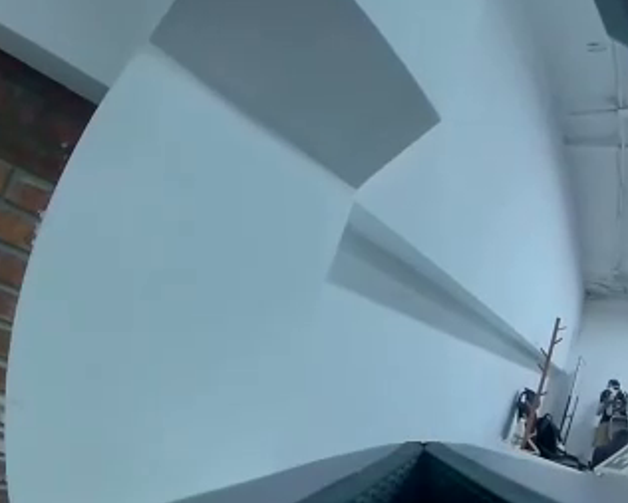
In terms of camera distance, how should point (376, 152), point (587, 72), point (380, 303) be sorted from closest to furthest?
point (376, 152)
point (380, 303)
point (587, 72)

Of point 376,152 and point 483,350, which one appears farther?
point 483,350

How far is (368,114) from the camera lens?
1.600 ft

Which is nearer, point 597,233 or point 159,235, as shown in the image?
point 159,235

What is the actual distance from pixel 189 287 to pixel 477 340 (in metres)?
1.290

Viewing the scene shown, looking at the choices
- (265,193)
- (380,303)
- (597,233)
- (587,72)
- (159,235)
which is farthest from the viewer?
(597,233)

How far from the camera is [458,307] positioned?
108.2cm

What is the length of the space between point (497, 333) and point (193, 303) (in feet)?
4.960

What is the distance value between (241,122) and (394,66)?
0.782 ft

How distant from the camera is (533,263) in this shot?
1353 mm

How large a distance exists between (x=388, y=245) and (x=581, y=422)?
168.67 inches

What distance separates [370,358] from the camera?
0.830 meters

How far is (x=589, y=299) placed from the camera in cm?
335.4

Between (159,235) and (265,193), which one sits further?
(265,193)

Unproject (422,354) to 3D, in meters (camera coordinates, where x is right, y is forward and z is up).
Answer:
(0.371, 0.974, -0.368)

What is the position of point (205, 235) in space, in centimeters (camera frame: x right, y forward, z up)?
(-13.7, 39.8, 2.1)

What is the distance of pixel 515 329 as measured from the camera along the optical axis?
1.362 metres

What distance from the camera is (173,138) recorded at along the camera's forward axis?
36.6 cm

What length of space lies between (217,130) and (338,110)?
0.641 ft

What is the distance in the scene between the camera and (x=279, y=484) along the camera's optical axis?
0.075 m

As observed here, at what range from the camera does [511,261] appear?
3.764ft

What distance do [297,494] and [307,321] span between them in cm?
42.6

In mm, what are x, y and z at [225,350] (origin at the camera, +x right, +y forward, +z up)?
(-126, 417, -133)
